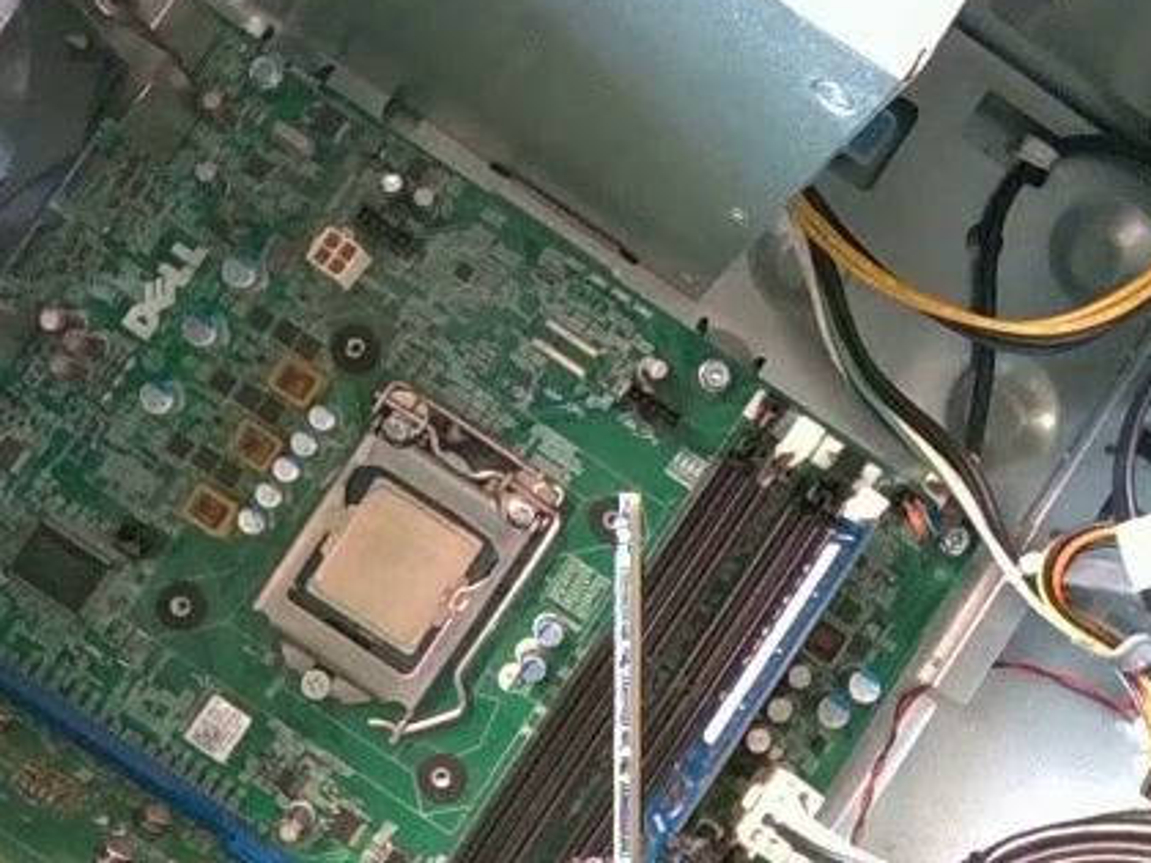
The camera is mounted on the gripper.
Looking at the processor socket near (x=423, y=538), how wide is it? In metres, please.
0.050 metres

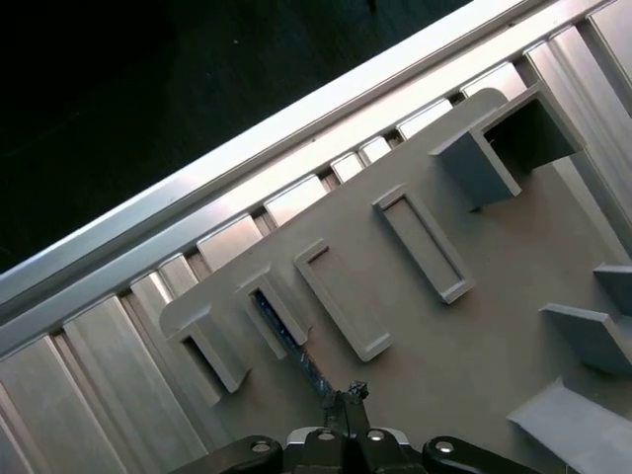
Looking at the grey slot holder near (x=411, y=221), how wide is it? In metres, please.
0.018 metres

